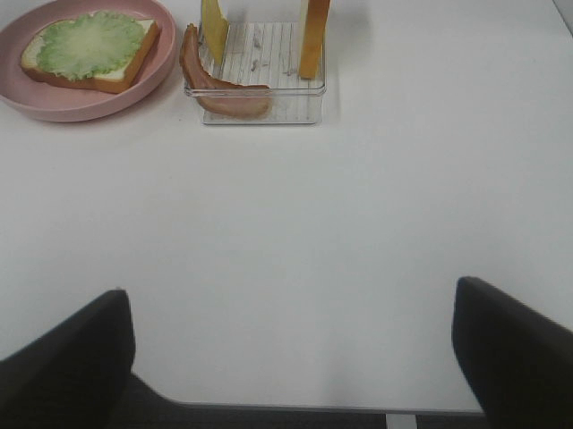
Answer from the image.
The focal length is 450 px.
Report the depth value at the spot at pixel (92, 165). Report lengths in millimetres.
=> 414 mm
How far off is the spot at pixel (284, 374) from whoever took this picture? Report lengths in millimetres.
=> 305 mm
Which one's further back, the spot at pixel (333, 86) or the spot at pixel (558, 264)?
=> the spot at pixel (333, 86)
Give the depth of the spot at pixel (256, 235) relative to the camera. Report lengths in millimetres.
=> 365 mm
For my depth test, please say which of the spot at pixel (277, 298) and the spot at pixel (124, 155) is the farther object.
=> the spot at pixel (124, 155)
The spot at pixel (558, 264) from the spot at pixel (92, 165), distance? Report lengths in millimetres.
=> 398 mm
